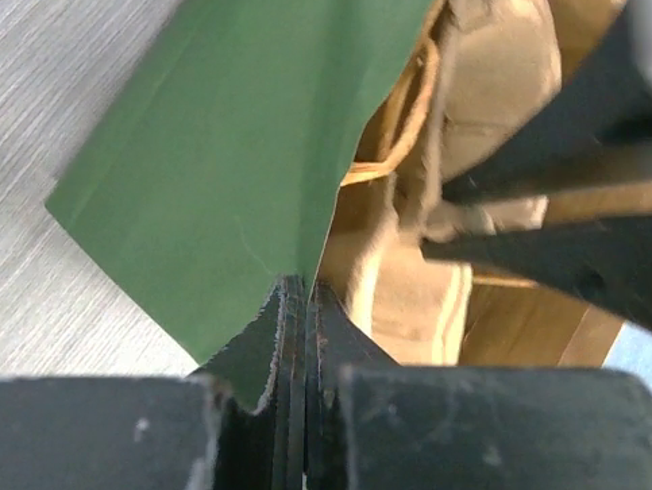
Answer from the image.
Tell me if the green wall at (245, 135) is nearer to the camera than 40 cm. yep
Depth estimate for the spot at (270, 211), please. Use cm. roughly 15.6 cm
need distance the green wall at (245, 135) to the spot at (66, 149)
Use cm. roughly 22.4 cm
which one closer to camera, the spot at (178, 320) or the spot at (10, 166)? the spot at (178, 320)
what is distance of the spot at (39, 57) to the camera
Use cm. roughly 33.4 cm
